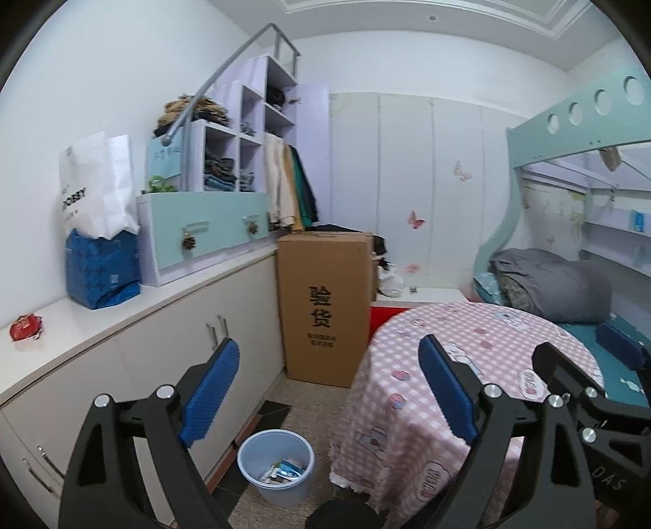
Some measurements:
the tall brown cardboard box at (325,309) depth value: 121 centimeters
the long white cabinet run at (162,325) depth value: 55 centimeters
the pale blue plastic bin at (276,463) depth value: 73 centimeters
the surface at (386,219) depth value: 171 centimeters
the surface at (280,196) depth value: 128 centimeters
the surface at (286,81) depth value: 140 centimeters
